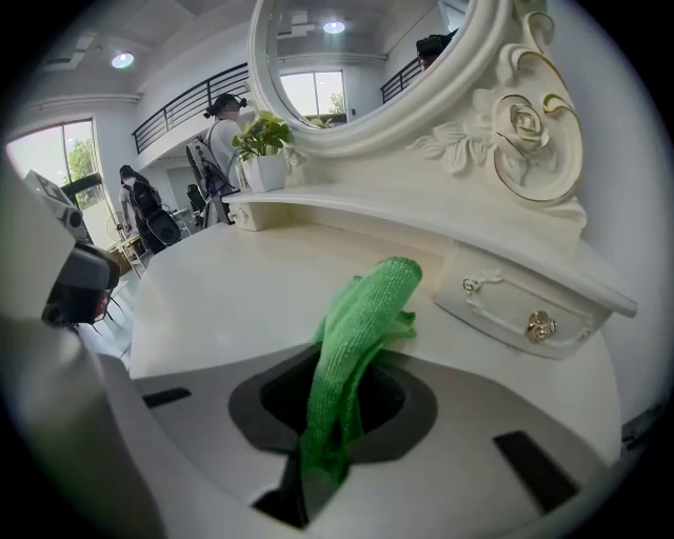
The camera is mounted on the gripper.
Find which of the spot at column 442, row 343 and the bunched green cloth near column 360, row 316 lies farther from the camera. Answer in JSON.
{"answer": "spot at column 442, row 343"}
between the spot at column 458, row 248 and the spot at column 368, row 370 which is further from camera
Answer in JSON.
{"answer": "spot at column 458, row 248"}
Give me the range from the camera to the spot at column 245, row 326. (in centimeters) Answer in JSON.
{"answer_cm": 14.1}
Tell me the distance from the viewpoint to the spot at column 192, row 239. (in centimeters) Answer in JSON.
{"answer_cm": 40.0}
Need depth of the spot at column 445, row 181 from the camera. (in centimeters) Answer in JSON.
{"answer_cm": 16.5}
